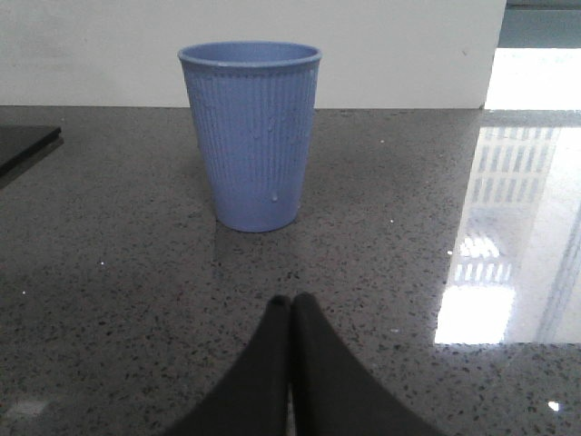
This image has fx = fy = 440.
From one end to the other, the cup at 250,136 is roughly 12.1 centimetres.
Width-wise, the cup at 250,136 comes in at 6.5 centimetres.
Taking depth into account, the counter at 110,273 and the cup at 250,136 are 10.8 centimetres apart.
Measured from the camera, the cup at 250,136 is 23.1 centimetres away.
